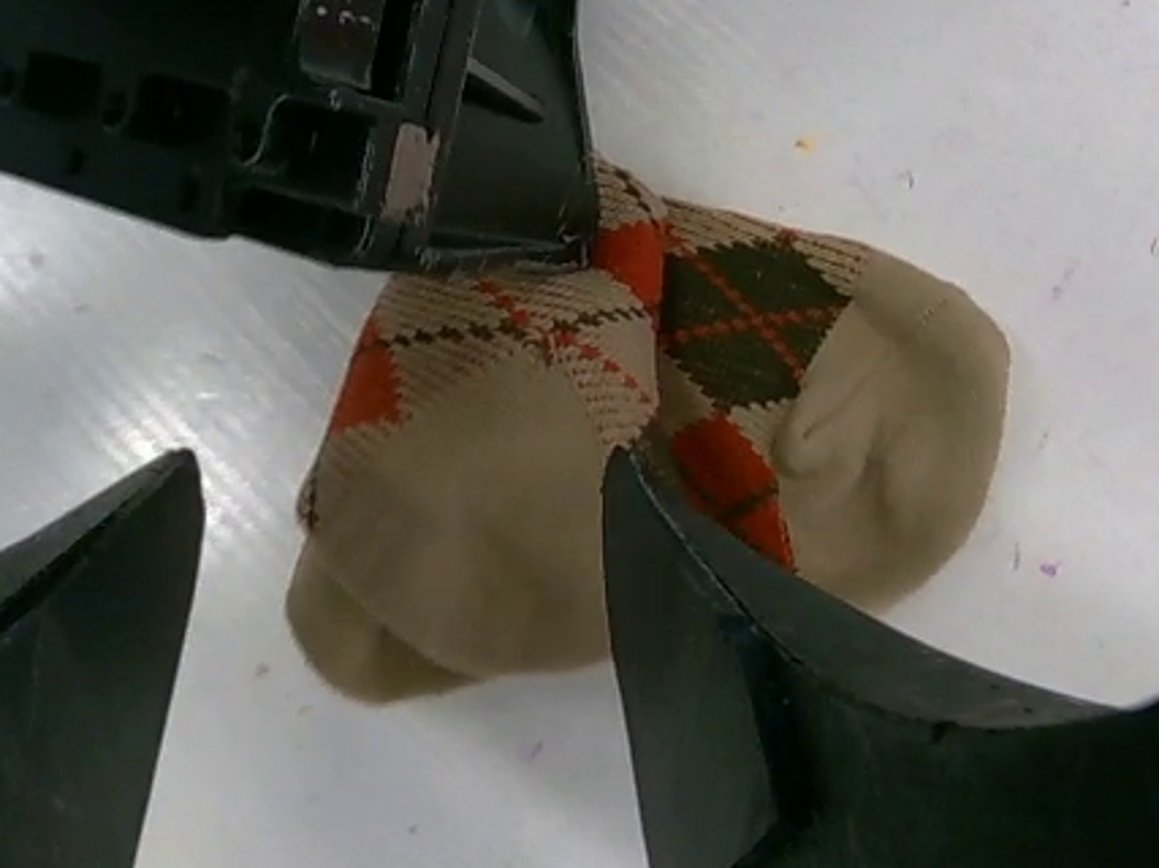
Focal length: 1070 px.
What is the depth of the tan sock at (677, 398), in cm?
19.3
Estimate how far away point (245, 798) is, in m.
0.221
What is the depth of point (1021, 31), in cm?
21.5
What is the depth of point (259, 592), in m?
0.223
